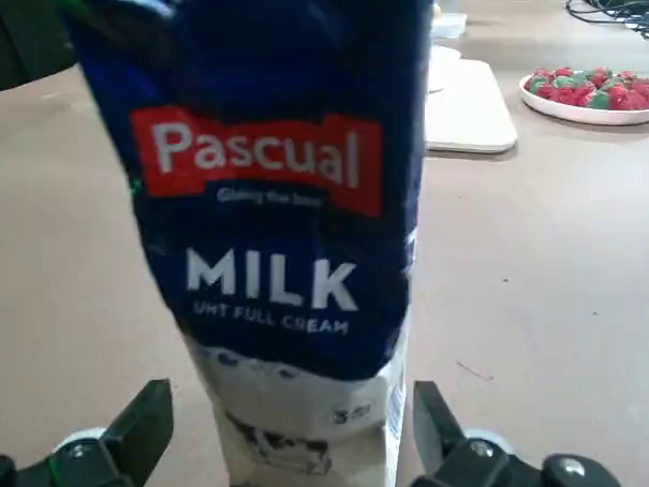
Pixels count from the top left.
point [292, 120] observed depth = 8.3 cm
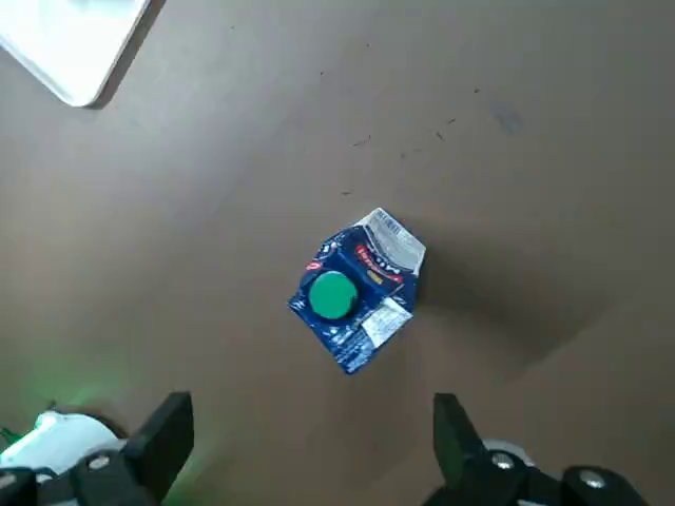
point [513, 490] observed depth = 8.8 cm
